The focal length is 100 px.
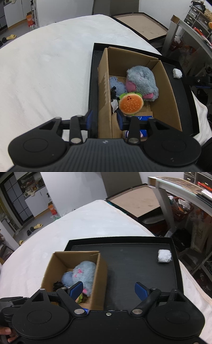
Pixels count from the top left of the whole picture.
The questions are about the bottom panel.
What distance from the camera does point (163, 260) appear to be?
0.280 m

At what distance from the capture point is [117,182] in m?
0.632

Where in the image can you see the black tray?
[132, 264]

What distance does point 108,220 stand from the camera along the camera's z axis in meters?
0.481

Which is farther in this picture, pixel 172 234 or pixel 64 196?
pixel 64 196

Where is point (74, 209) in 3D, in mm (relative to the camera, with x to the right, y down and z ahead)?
(-578, -833, 1447)

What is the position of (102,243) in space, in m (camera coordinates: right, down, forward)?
(-0.025, -0.060, 0.387)

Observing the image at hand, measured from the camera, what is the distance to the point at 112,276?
30.8cm

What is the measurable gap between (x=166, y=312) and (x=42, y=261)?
0.516 metres

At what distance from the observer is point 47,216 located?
182.9cm

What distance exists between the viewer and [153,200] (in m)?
0.528

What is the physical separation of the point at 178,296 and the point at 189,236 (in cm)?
77.9

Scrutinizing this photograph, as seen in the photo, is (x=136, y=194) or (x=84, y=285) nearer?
(x=84, y=285)

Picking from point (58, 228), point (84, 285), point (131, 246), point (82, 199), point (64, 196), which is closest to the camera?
point (84, 285)

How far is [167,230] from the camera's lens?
2.189 feet

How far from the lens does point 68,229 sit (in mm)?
519

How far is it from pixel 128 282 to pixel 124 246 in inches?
5.57

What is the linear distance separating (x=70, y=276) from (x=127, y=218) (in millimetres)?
373
